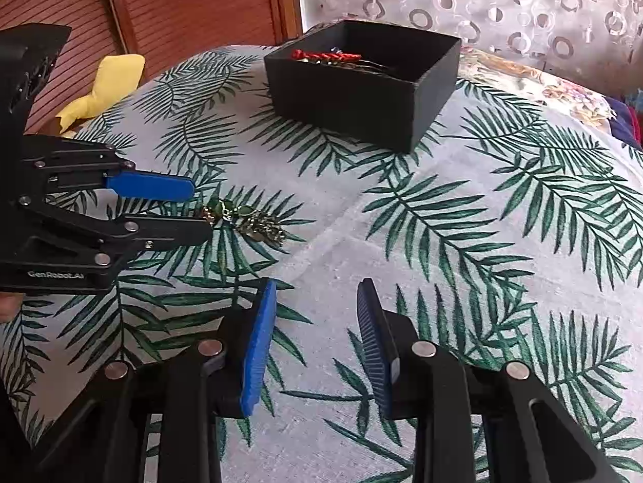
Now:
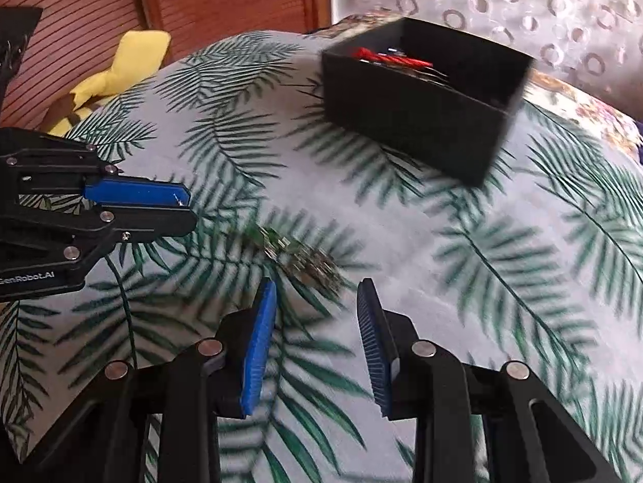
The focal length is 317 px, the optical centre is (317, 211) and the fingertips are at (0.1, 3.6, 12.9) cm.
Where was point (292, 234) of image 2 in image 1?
[245, 202]
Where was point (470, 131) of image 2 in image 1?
[392, 106]
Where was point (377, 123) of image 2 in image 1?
[316, 111]
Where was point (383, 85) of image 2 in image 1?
[317, 78]
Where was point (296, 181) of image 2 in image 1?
[250, 164]
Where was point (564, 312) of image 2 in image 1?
[494, 249]
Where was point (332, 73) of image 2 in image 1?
[274, 74]
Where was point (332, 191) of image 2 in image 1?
[280, 169]
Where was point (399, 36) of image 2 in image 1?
[342, 37]
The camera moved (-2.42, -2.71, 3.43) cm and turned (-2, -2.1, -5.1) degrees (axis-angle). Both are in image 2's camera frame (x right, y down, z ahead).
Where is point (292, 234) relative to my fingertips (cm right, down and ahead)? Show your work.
In image 1: (245, 202)
Lens distortion: small
With the camera's turn undone = (245, 202) rotated by (2, 2.1, 5.1) degrees = (259, 185)
Disparity in y = 185 − 234 = -49 px
Pixels from centre = 185 − 211 = -26 px
Depth = (focal length × move down − pixels from centre × move ahead) / disparity = (317 × (-2.71) − (-26) × 3.43) / (-49) = (-859.07 − (-89.18)) / (-49) = -769.89 / (-49) = 15.7 cm
Right of the camera = (x − centre x) × depth / focal length = (292 − 317) × 15.7 / 317 = -1.2 cm
Down from the camera = (y − centre y) × depth / focal length = (234 − 211) × 15.7 / 317 = 1.1 cm
Offset = (right, down, depth) − fingertips = (-1.2, 1.1, 15.7) − (0.1, 3.6, 12.9) = (-1.3, -2.5, 2.8) cm
Between the fingers? no
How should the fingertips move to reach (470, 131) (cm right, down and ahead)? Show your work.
In image 1: (392, 106)
Lens distortion: too large to triangulate
Depth ≈ 15.6 cm
Right of the camera ≈ 8.5 cm
Down from the camera ≈ -4.4 cm
Offset = (right, down, depth) − fingertips = (8.5, -4.4, 15.6) − (0.1, 3.6, 12.9) = (8.4, -8.0, 2.7) cm
Between the fingers? no
